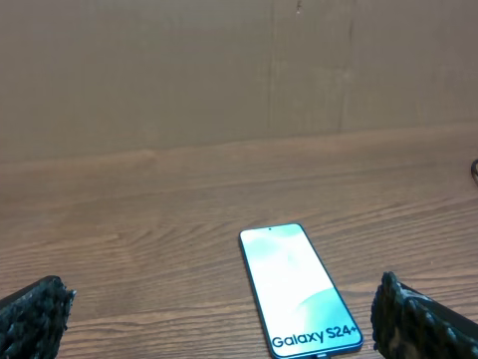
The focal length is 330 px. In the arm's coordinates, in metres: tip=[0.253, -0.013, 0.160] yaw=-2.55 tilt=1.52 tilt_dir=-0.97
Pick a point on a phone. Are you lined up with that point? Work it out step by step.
Phone: at (311, 329)
Spot straight below the gripper: below the image
Offset right in the image ≈ 0.066 m
Offset up in the image ≈ 0.103 m
Image right, in the arm's axes = (cos(yaw), sin(yaw)) = (cos(-2.55), sin(-2.55)) = (-0.830, -0.558)
Image up, in the arm's axes = (-sin(yaw), cos(yaw)) = (0.558, -0.830)
Move = offset right × image right + offset up × image up = 0.066 × (-0.830, -0.558) + 0.103 × (0.558, -0.830) = (0.003, -0.122) m
Goal = tip + move = (0.253, -0.013) + (0.003, -0.122) = (0.256, -0.135) m
Length of the move = √(0.003² + (-0.122)²) = 0.122 m
Lined up (within 0.02 m)? 0.122 ≥ 0.02, so no
